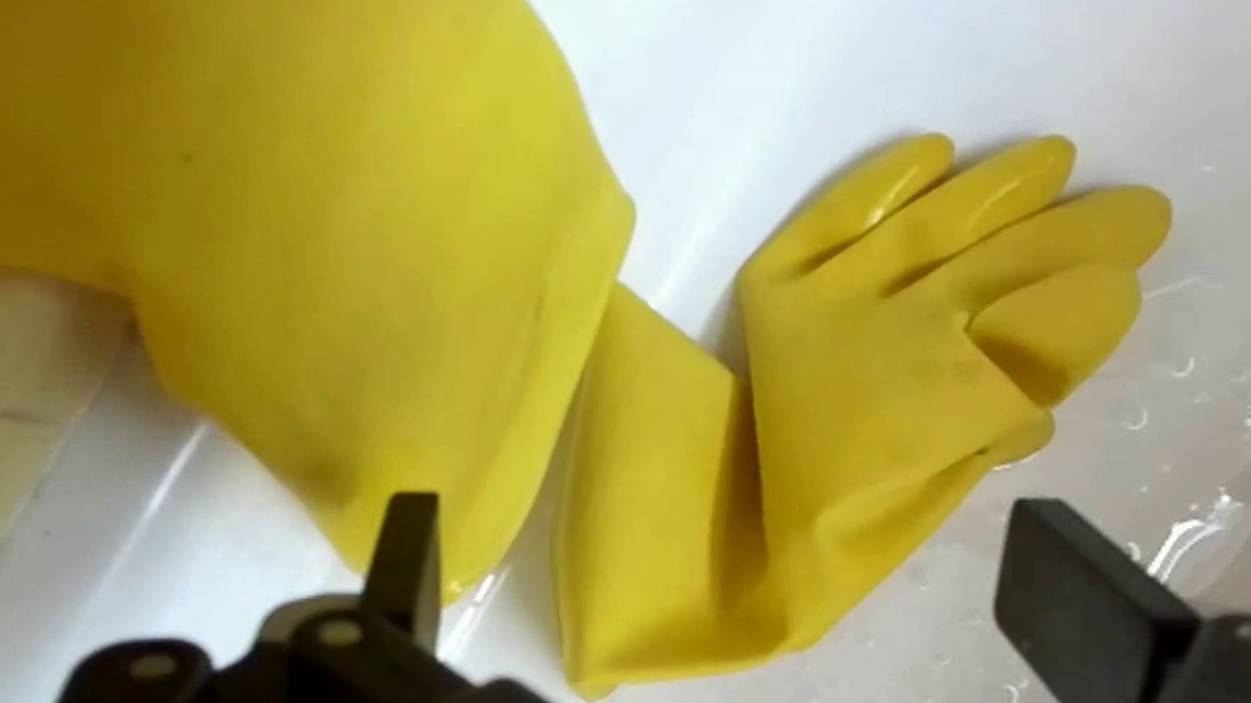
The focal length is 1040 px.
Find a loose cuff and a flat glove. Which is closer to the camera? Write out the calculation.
Loose cuff: pixel (454, 384), depth ≈ 20.5 cm
Flat glove: pixel (838, 430), depth ≈ 30.0 cm
Comparison: 20.5 < 30.0
Closer to the camera: loose cuff
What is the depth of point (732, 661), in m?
0.307
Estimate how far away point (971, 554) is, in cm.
33.1
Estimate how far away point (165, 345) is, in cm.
15.8
